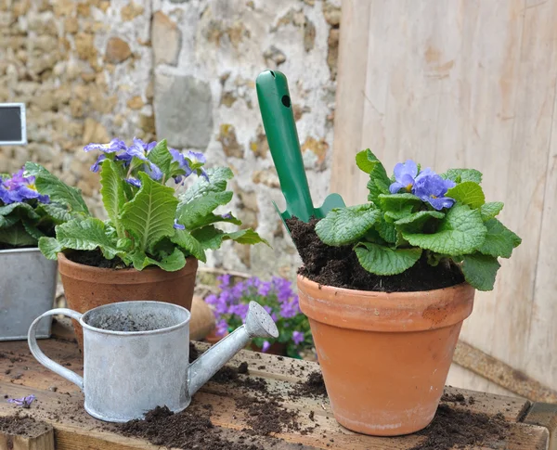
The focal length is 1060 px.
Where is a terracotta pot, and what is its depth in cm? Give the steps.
Location: (385, 352)
Edges: (300, 307), (445, 379)
Size in the image = √((445 − 300)² + (379 − 307)²) = 162 px
Physical size ≈ 13.9 cm
Distance from the camera = focal length × physical size / size in the image = 1060 × 13.9 / 162 = 91.0 cm
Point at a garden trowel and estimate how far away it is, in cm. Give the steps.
Location: (287, 148)
Edges: (265, 72), (307, 221)
Size in the image = √((307 − 265)² + (221 − 72)²) = 155 px
Physical size ≈ 14.6 cm
Distance from the camera = focal length × physical size / size in the image = 1060 × 14.6 / 155 = 99.8 cm
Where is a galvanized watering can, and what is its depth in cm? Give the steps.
Location: (145, 355)
Edges: (43, 365), (277, 335)
Size in the image = √((277 − 43)² + (365 − 335)²) = 236 px
Physical size ≈ 21.1 cm
Distance from the camera = focal length × physical size / size in the image = 1060 × 21.1 / 236 = 94.8 cm
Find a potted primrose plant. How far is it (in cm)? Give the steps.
Location: (396, 289)
Edges: (355, 430), (433, 172)
Size in the image = √((433 − 355)² + (430 − 172)²) = 270 px
Physical size ≈ 23.0 cm
Distance from the camera = focal length × physical size / size in the image = 1060 × 23.0 / 270 = 90.3 cm
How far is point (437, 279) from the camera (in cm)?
91.8
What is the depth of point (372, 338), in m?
0.900
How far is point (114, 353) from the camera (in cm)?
93.2
